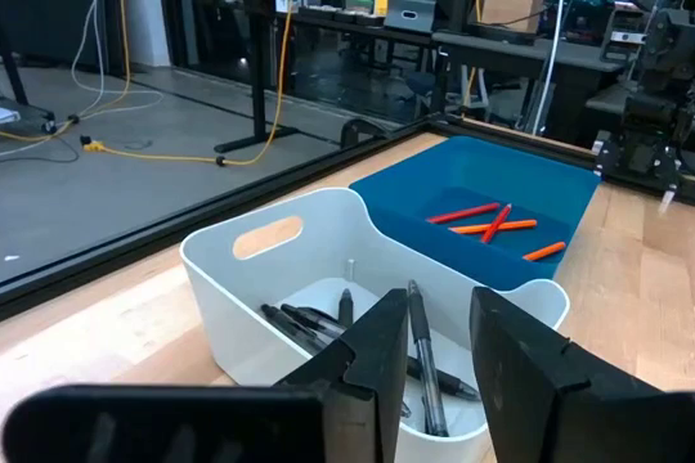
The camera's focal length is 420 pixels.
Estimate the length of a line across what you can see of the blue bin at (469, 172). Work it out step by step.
Physical span ≈ 20.7 cm
Edge pixels: (400, 162), (569, 243)
Apparent span = sqrt((569 - 400)^2 + (243 - 162)^2) = 187 px
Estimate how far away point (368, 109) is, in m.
3.84
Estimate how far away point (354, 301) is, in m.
0.33
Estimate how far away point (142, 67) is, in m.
4.35
